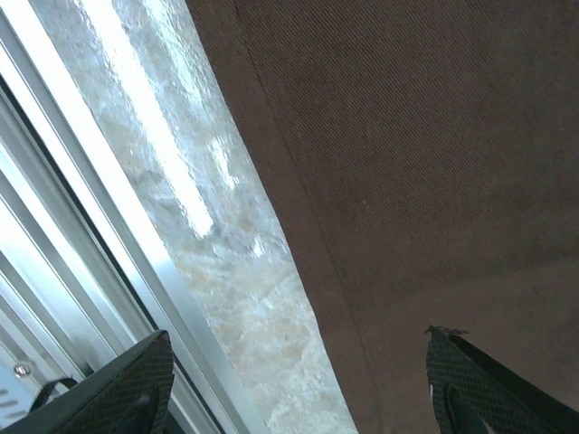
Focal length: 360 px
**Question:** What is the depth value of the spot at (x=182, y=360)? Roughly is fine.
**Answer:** About 23 centimeters

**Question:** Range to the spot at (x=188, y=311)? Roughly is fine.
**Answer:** About 22 centimeters

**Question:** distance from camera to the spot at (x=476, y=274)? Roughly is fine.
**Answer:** About 21 centimeters

